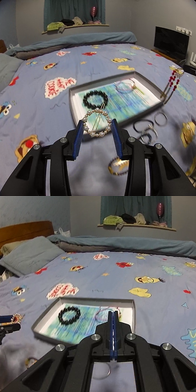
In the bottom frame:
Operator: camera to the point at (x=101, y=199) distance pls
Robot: 169.4 centimetres.
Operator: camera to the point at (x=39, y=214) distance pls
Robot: 127.8 centimetres.
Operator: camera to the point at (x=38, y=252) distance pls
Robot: 98.5 centimetres.
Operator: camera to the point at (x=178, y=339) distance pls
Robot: 22.6 centimetres.
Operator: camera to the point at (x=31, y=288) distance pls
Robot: 57.7 centimetres.
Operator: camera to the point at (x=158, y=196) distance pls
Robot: 158.4 centimetres.
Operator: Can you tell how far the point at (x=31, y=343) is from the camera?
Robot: 28.3 centimetres.
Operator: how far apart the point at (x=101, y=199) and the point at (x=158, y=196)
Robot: 138.9 centimetres.
